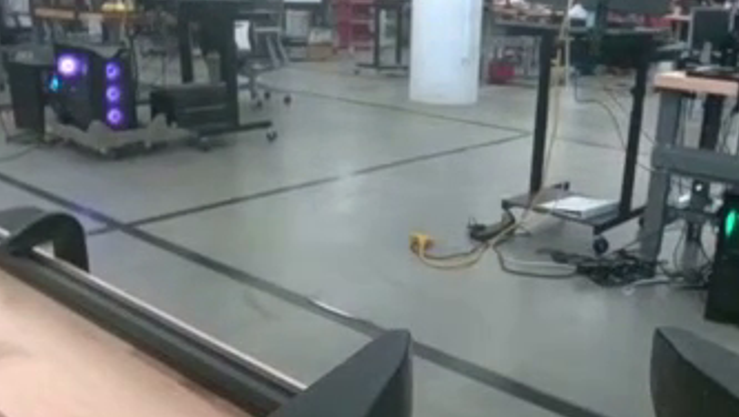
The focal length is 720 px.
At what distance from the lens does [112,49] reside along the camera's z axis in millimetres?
4494

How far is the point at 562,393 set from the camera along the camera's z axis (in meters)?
2.001

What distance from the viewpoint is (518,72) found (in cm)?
655.2

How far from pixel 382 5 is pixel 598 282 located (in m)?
3.880

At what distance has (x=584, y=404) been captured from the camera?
194.7 cm

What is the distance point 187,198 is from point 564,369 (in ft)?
7.318

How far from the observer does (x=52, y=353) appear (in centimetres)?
52.1

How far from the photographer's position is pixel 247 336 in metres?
2.367

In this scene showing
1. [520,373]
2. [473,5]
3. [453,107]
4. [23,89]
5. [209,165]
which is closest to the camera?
[520,373]

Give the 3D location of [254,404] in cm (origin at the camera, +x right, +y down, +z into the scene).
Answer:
(-6.8, 11.8, 44.3)

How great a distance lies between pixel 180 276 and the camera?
2.818 m

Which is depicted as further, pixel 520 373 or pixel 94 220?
pixel 94 220

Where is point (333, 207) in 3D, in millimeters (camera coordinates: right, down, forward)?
(-164, -4, 3666)

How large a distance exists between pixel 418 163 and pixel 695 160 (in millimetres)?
2111

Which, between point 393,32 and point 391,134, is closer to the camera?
point 391,134

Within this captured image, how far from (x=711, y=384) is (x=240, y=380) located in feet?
1.331

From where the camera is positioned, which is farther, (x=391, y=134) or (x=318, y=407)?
(x=391, y=134)

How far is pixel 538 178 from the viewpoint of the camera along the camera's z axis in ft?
11.706

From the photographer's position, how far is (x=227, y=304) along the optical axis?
258.3cm

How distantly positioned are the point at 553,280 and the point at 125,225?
1902 mm

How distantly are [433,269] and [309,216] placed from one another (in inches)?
32.49

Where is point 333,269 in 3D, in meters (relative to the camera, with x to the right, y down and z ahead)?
(-0.131, 0.244, 2.910)

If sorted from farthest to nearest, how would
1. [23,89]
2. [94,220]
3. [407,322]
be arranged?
[23,89]
[94,220]
[407,322]
